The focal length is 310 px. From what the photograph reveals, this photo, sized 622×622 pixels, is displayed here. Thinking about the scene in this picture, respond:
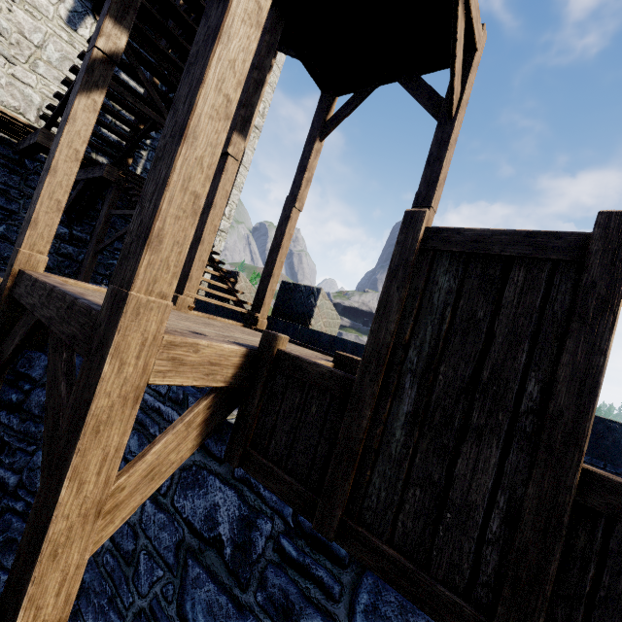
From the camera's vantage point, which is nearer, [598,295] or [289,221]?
[598,295]

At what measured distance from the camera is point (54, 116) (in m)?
6.76

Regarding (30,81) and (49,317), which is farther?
(30,81)

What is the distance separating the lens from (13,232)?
8.38 m

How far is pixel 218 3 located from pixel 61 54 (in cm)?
1059

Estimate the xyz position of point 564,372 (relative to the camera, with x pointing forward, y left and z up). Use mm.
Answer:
(1486, -1210, -295)

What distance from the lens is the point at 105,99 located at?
960 cm

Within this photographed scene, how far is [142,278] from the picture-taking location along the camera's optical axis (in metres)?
1.78

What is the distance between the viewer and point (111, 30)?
3750 millimetres

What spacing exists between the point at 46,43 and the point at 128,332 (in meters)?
11.6

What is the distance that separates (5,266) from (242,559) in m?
10.2

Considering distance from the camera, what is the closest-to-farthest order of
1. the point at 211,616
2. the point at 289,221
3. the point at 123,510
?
the point at 123,510, the point at 211,616, the point at 289,221

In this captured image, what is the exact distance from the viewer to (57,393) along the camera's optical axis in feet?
7.36

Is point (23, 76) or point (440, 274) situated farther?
point (23, 76)

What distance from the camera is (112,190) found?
8133 mm

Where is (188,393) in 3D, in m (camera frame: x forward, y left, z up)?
(3.31, 1.31, -0.87)

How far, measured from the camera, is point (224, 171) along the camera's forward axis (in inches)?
210

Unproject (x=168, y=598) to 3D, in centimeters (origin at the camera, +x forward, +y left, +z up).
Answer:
(272, 125, -251)

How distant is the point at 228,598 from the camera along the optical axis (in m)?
2.38

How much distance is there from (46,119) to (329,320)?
25.7 ft

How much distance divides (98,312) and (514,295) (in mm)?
2545

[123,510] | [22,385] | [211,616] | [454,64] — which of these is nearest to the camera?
[123,510]

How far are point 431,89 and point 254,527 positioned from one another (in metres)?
6.96
